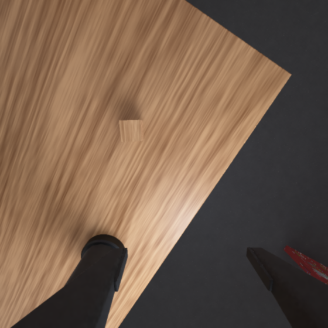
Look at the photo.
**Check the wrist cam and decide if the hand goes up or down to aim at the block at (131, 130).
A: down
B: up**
B: up

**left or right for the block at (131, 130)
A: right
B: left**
B: left

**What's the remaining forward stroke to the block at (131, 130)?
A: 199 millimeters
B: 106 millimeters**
A: 199 millimeters

